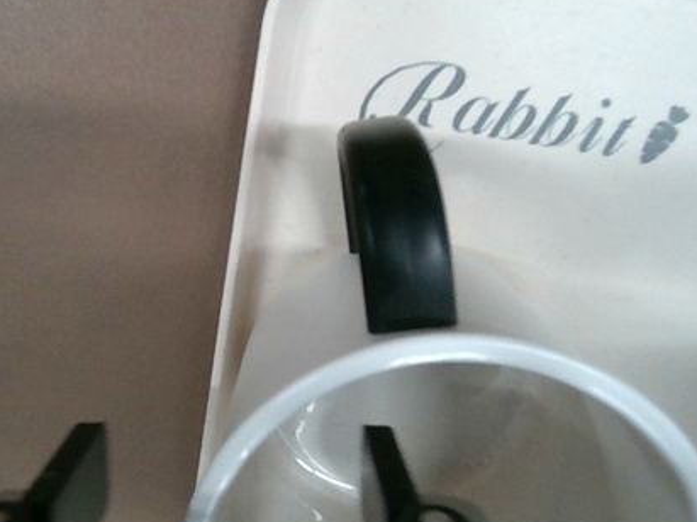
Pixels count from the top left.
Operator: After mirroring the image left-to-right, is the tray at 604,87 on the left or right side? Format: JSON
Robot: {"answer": "left"}
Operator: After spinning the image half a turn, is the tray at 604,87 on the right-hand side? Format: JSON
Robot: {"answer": "no"}
